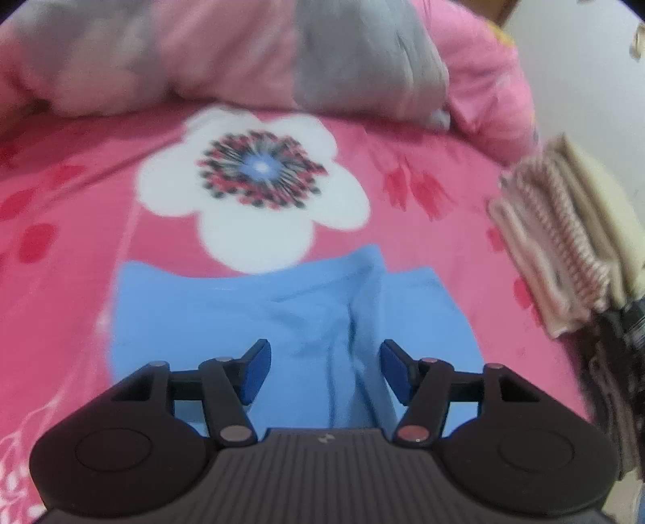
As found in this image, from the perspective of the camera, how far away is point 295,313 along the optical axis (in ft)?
0.632

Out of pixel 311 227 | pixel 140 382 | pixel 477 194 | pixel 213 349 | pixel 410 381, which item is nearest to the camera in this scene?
pixel 140 382

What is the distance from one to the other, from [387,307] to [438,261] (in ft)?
0.365

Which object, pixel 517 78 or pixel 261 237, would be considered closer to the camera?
pixel 261 237

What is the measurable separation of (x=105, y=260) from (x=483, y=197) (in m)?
0.515

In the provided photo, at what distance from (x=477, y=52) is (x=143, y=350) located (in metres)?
0.663

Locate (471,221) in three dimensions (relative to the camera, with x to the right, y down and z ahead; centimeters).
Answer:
(20.7, -7.6, 38.3)

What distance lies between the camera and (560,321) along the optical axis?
30.1cm

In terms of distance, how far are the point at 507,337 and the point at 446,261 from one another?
4.37 inches

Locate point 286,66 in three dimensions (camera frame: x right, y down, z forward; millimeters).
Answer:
(-46, -258, 304)

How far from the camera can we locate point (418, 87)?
34.6cm

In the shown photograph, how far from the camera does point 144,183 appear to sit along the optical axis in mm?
241

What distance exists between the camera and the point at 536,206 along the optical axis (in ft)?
1.105

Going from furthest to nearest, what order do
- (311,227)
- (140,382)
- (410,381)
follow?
1. (311,227)
2. (410,381)
3. (140,382)

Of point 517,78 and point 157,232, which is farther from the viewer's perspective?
point 517,78

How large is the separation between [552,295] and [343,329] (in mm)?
303

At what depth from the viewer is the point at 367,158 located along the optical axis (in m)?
0.372

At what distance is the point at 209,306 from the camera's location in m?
0.190

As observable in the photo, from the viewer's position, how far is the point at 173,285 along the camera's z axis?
0.615 feet

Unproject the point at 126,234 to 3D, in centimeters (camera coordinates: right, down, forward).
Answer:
(-16.3, -3.4, 21.0)

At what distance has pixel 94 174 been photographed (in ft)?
0.724

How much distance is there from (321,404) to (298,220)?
16.7 cm

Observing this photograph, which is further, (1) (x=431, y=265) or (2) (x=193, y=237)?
(1) (x=431, y=265)
